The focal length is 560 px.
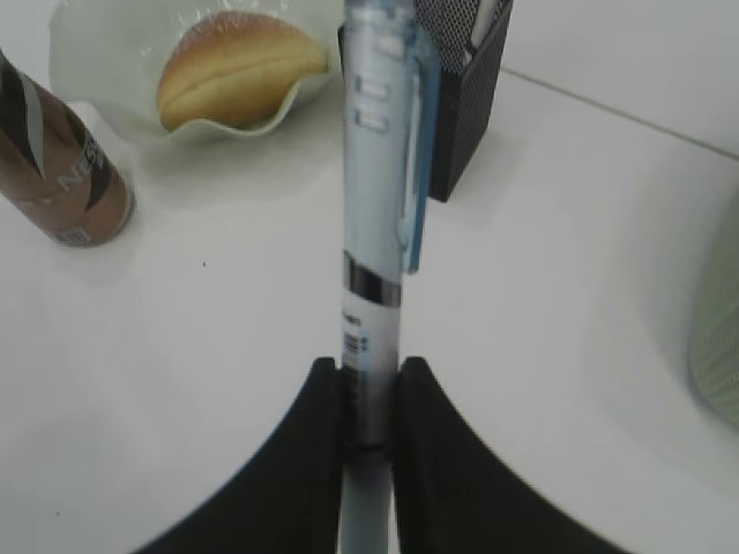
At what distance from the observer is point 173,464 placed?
1.008 ft

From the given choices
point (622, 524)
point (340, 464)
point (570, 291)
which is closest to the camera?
point (340, 464)

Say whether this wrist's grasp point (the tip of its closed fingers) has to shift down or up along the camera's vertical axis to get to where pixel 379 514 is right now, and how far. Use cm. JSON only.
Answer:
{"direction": "down", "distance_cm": 2.7}

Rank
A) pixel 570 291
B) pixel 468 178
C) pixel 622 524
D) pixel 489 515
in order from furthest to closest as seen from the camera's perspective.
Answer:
1. pixel 468 178
2. pixel 570 291
3. pixel 622 524
4. pixel 489 515

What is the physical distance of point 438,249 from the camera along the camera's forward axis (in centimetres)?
35.8

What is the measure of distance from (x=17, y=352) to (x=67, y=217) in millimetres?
87

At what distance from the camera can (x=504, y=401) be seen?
12.26 inches

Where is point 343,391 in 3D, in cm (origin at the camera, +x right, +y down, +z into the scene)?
(-0.5, 2.5, 10.2)

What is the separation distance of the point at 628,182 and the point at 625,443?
0.17 meters

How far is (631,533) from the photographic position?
27.7 centimetres

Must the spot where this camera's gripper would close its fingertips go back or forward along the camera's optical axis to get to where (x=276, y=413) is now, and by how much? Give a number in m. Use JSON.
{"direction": "forward", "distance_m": 0.195}

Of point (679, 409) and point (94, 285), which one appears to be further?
point (94, 285)

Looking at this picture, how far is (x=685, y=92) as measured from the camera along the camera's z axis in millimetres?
403

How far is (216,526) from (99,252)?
13.80 inches

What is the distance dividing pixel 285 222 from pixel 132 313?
0.11 m

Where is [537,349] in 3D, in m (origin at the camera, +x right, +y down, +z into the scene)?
(0.095, 0.054, 0.324)

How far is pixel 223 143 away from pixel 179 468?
0.722 feet

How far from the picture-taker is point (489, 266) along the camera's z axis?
1.149ft

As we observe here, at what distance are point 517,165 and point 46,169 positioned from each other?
0.28m

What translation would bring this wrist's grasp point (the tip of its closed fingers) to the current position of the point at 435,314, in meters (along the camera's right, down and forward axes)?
(0.040, 0.010, 0.216)

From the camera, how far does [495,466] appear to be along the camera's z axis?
0.08m

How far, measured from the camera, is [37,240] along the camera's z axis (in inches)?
15.01

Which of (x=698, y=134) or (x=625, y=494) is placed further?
(x=698, y=134)

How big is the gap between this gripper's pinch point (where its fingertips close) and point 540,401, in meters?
0.22

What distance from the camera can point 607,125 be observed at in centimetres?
39.3

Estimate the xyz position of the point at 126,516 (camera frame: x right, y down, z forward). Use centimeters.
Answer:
(-12.7, 13.6, 29.7)

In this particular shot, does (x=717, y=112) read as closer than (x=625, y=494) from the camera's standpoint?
No
